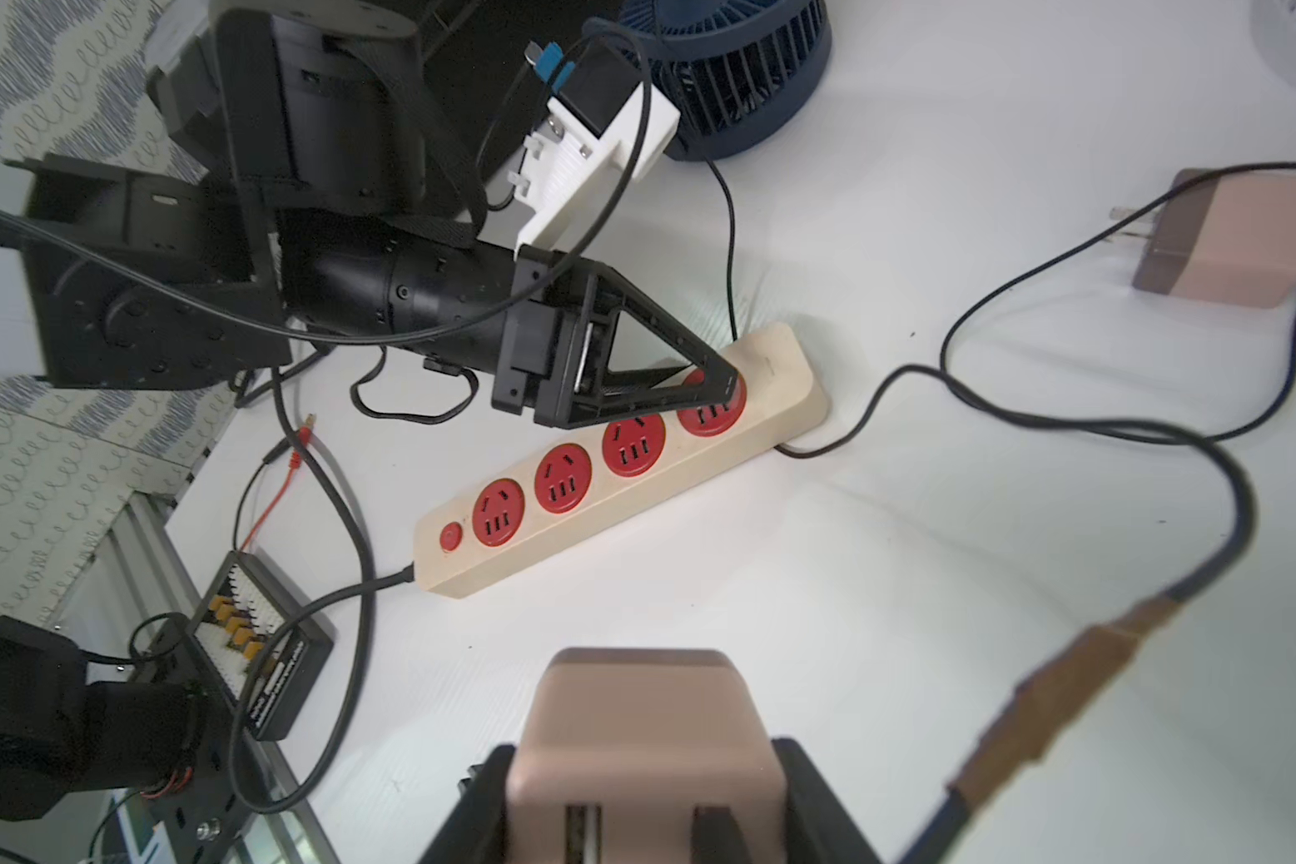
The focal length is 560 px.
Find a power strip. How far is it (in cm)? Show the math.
Pixel: (623, 464)
Opposite edges: (416, 574), (809, 366)
Apparent size = √((809 - 416)² + (574 - 366)²) = 445 px
Physical size ≈ 25.2 cm
Depth = focal length × physical size / apparent size = 560 × 25.2 / 445 = 31.7 cm
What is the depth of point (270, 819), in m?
0.36
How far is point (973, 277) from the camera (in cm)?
27.7
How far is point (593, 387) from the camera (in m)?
0.25
